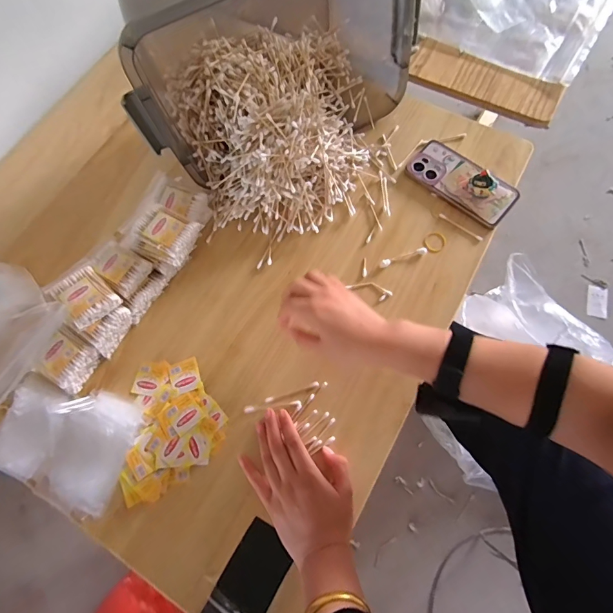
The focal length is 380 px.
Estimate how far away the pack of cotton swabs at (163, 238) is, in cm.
52.9
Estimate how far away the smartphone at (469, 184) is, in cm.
57.8
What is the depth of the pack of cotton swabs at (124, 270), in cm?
52.7
